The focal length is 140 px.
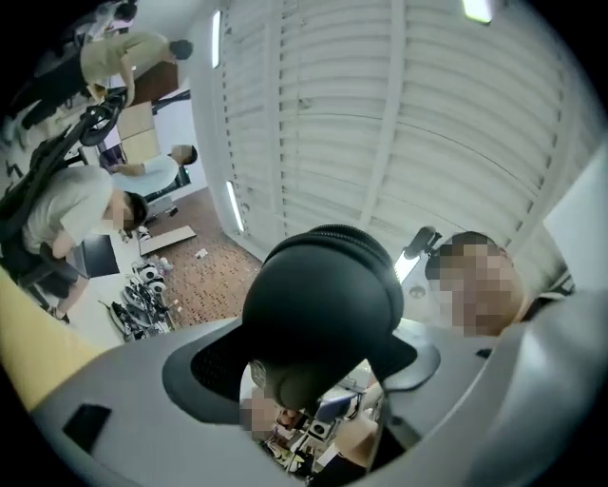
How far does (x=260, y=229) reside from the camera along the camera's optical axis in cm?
359.2

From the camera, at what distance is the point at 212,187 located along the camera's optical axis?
321.9cm

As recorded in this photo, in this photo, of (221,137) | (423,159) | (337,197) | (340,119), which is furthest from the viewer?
(221,137)

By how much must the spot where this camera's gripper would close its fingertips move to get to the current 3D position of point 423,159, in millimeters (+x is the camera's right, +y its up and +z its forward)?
(1151, 920, 974)

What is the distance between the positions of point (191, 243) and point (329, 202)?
4277 mm

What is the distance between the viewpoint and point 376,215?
173.5 cm

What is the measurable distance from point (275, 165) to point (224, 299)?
2.734m

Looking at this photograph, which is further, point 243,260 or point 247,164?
point 243,260

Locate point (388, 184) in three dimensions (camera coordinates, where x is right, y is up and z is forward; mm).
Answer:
(916, 702, 1447)

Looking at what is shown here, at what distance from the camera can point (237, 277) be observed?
3085 millimetres

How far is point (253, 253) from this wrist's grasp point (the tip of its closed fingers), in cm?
380.5

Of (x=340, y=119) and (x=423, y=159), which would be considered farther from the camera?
(x=340, y=119)

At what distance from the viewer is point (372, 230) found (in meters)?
1.879

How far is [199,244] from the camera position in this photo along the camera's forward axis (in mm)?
3721

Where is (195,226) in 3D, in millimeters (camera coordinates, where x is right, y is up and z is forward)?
(-3951, 655, 4283)

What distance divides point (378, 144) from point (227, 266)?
3.758m

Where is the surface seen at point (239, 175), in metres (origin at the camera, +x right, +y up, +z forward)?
(-1.550, 1.600, 2.920)

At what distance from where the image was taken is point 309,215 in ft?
7.930

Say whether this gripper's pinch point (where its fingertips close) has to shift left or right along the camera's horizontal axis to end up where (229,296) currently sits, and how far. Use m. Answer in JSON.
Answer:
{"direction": "left", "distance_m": 1.649}

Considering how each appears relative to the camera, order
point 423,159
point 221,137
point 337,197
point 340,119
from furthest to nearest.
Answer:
point 221,137 > point 337,197 > point 340,119 > point 423,159

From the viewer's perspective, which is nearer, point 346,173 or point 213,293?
point 346,173

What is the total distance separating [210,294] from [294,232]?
2278mm

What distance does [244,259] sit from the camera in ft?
11.492

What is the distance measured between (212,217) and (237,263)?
9.217 ft

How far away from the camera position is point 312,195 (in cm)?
215.3

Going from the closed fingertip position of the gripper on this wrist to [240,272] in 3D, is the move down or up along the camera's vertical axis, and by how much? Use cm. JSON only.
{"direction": "down", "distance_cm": 58.6}

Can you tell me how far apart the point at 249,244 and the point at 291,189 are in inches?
88.21
